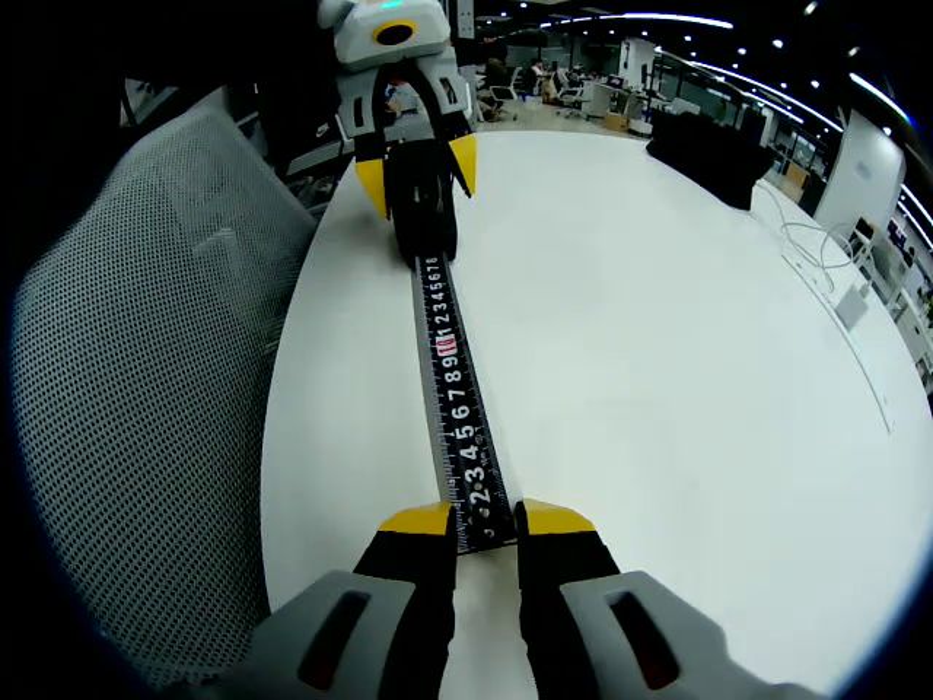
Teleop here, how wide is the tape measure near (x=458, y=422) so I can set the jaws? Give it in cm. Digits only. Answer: 2.7
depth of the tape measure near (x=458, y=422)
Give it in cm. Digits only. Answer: 13.9
